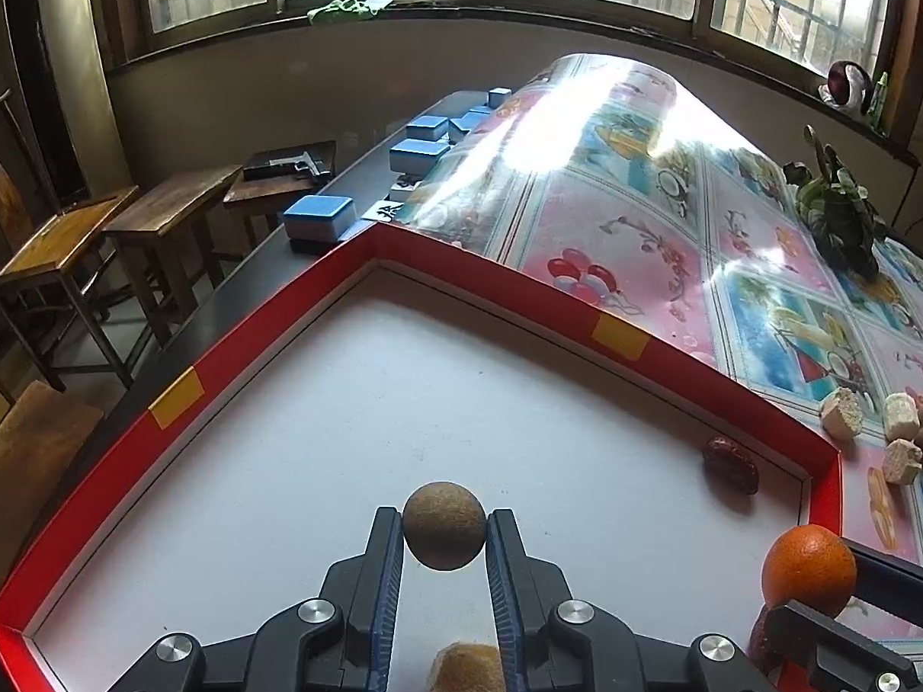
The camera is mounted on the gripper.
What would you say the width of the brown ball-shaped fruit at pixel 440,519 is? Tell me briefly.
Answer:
Somewhere near 0.8 inches.
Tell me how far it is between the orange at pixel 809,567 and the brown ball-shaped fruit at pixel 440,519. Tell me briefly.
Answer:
About 4.3 inches.
